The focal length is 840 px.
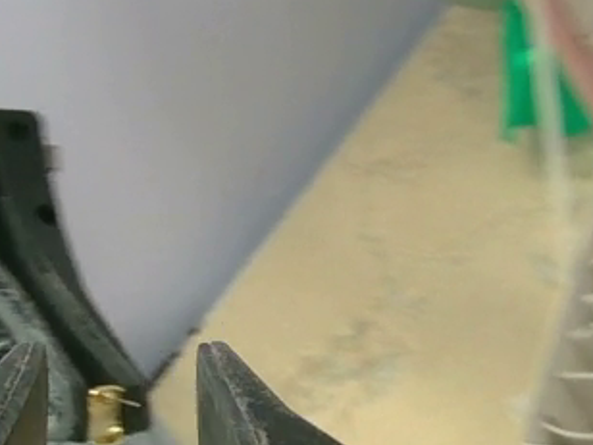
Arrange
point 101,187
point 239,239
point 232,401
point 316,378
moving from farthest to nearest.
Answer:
point 239,239 → point 101,187 → point 316,378 → point 232,401

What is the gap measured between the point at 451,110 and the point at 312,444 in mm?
640

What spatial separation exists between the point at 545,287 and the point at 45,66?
0.441 meters

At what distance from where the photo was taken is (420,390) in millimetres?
554

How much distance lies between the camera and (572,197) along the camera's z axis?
57.0cm

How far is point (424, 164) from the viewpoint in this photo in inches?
27.42

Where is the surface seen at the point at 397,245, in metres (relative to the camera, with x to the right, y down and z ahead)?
(0.072, 0.018, 0.658)

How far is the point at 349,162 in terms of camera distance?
773mm

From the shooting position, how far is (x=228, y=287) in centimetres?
84.9

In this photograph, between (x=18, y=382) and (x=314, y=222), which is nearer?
(x=18, y=382)

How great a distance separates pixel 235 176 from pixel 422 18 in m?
0.242

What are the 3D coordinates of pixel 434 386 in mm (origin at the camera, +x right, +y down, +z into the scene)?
(84, 104, 550)

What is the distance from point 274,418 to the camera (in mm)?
104

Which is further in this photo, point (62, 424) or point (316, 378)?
point (316, 378)

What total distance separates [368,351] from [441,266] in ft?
0.254

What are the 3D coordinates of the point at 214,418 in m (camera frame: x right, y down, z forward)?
(-0.011, 0.027, 0.112)

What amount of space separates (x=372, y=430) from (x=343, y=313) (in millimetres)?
117

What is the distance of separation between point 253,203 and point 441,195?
0.768 feet

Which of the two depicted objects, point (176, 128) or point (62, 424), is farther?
point (176, 128)

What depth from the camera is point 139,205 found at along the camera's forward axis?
785mm

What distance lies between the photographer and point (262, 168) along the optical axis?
0.834m

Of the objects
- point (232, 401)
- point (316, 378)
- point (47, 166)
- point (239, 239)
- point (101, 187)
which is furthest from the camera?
point (239, 239)

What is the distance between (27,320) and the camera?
19.5 cm
